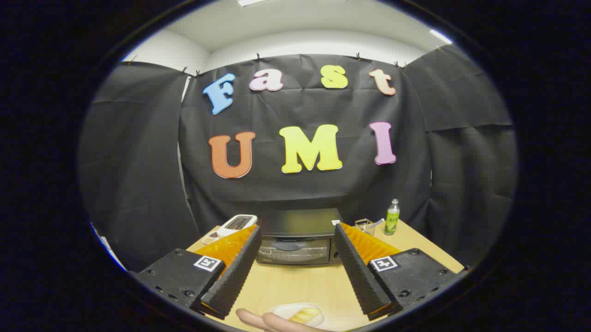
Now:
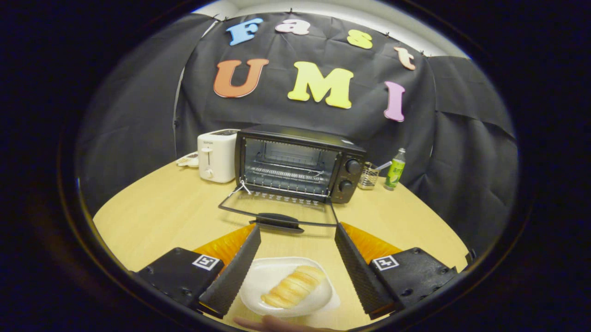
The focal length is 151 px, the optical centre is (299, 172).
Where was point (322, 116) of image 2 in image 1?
[318, 183]
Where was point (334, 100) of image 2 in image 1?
[325, 163]
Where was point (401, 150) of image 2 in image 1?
[394, 201]
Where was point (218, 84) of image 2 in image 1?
[216, 165]
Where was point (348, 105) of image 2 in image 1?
[339, 165]
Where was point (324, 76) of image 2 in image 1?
[310, 140]
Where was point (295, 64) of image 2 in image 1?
[280, 132]
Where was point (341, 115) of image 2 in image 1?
[335, 176]
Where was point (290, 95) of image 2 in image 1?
[284, 169]
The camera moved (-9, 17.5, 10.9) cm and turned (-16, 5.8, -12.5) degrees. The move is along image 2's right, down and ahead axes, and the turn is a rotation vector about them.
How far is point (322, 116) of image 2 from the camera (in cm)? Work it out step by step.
In image 1: (318, 183)
Lens distortion: too large to triangulate
Depth by eye ≈ 72.3 cm
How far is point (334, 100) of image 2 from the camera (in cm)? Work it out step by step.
In image 1: (325, 163)
Lens distortion: too large to triangulate
Depth by eye ≈ 70.5 cm
